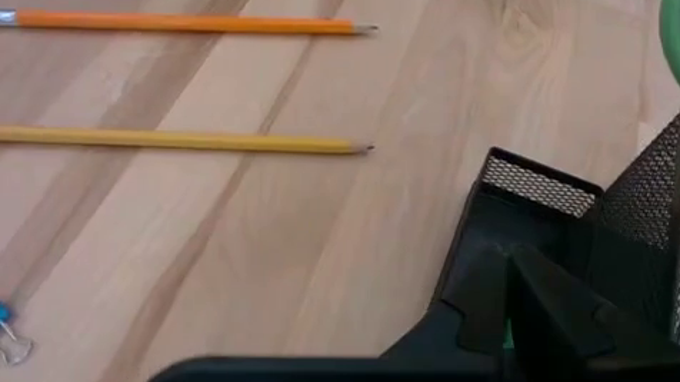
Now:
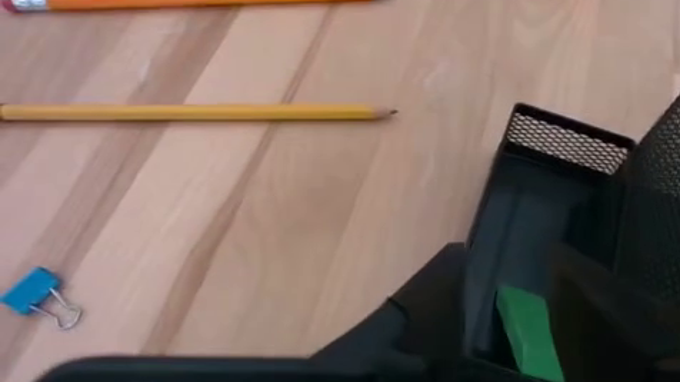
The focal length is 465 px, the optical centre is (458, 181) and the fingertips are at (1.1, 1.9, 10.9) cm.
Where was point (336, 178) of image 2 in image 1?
[311, 210]
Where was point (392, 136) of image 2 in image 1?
[368, 171]
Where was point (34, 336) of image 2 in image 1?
out of view
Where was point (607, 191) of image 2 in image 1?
[577, 233]
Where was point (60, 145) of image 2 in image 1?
[20, 167]
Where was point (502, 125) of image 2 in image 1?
[476, 165]
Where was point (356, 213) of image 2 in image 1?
[330, 246]
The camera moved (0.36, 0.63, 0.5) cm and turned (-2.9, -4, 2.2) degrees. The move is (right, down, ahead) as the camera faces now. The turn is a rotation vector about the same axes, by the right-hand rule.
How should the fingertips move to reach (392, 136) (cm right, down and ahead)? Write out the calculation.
Match in image 1: (368, 171)
Lens distortion: small
Corrected for the turn = (368, 171) rotated by (2.9, 4, -2.2) degrees = (400, 150)
Disparity in y = 150 − 136 = 14 px
Pixels from centre = 150 − 181 = -31 px
Depth = (focal length × move down − pixels from centre × move ahead) / disparity = (465 × 0.63 − (-31) × 0.5) / 14 = (292.95 − (-15.5)) / 14 = 308.45 / 14 = 22.0 cm
Right of the camera = (x − centre x) × depth / focal length = (392 − 458) × 22.0 / 465 = -3.1 cm
Down from the camera = (y − centre y) × depth / focal length = (136 − 181) × 22.0 / 465 = -2.1 cm
Offset = (right, down, depth) − fingertips = (-3.1, -2.1, 22.0) − (1.1, 1.9, 10.9) = (-4.2, -4.0, 11.1) cm
Between the fingers? no
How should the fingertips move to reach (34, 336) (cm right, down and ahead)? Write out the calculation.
Match in image 1: out of view, so can't triangulate
Depth by eye ≈ 16.7 cm
Right of the camera ≈ -15.4 cm
Down from the camera ≈ 5.6 cm
Offset = (right, down, depth) − fingertips = (-15.4, 5.6, 16.7) − (1.1, 1.9, 10.9) = (-16.5, 3.7, 5.8) cm
Between the fingers? no
